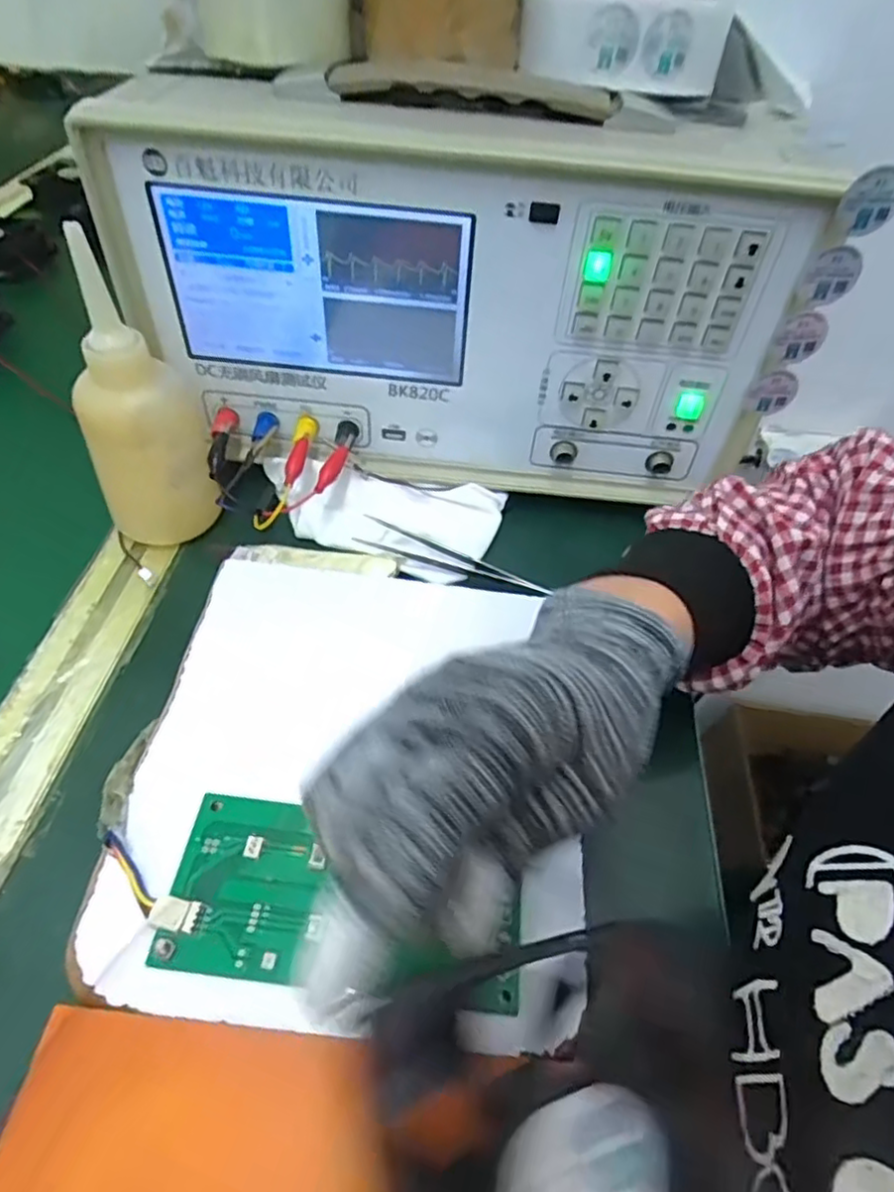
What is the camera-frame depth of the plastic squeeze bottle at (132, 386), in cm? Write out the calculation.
Edges: (71, 221), (185, 544)
Physical size across the view ≈ 18.4 cm
Size in the image = √((185 − 71)² + (544 − 221)²) = 343 px
Focal length ≈ 650 px
Distance from the camera = focal length × physical size / size in the image = 650 × 18.4 / 343 = 34.9 cm
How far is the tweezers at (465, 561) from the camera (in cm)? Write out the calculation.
Edges: (364, 516), (550, 594)
Physical size across the view ≈ 11.8 cm
Size in the image = √((550 − 364)² + (594 − 516)²) = 202 px
Distance from the camera = focal length × physical size / size in the image = 650 × 11.8 / 202 = 38.0 cm
